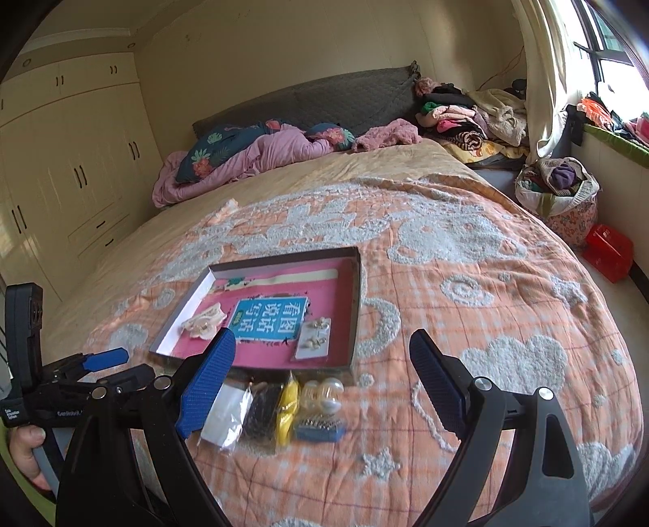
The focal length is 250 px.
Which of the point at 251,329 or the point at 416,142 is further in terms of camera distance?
the point at 416,142

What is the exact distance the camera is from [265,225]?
676 mm

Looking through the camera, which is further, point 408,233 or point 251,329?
point 408,233

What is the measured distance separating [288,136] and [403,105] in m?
0.993

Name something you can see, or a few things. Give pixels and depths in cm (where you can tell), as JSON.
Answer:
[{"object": "dark packet", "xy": [264, 410], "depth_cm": 22.3}, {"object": "clear white packet", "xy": [223, 410]}, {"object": "orange-and-grey quilt", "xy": [467, 292], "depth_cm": 30.4}]

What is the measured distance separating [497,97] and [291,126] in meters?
1.594

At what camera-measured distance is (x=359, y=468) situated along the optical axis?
0.169 metres

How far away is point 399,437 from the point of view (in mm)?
183

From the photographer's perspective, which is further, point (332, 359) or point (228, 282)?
point (228, 282)

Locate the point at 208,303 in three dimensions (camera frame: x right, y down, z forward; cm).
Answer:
(-21.0, 6.9, 42.3)

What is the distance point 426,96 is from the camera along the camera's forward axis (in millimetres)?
1361

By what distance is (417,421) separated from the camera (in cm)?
19.0

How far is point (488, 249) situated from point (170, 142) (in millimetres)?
3129

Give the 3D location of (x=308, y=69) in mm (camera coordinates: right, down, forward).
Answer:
(-125, -1759, 1706)

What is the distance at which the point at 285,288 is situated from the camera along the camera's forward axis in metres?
0.412

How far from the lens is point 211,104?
1969 mm

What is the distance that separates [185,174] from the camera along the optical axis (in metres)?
1.399

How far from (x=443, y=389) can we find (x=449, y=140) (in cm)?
167.0
